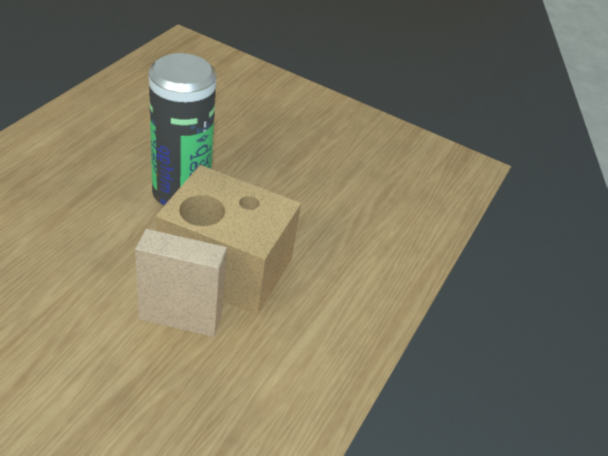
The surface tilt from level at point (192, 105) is 90 deg.
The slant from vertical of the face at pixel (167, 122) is 0 deg.
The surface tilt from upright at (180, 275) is 0 deg.
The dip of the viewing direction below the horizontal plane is 44 deg.
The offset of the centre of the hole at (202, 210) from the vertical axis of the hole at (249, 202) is 3.8 cm.
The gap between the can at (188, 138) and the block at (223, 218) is 1.3 cm.
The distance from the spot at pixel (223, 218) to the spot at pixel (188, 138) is 8.2 cm.
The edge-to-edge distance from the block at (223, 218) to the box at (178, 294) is 1.4 cm.
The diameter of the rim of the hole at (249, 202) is 1.6 cm.
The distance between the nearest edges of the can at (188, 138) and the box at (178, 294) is 10.1 cm.
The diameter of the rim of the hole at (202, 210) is 3.5 cm.
